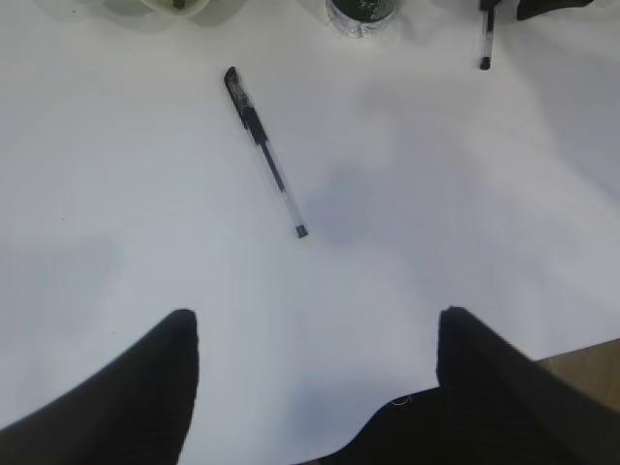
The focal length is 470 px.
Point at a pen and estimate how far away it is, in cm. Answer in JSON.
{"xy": [248, 115], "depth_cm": 38.2}
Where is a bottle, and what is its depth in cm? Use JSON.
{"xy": [360, 18], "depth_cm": 39.0}
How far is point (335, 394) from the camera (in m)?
0.35
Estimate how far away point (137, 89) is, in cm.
38.0
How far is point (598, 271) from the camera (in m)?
0.40
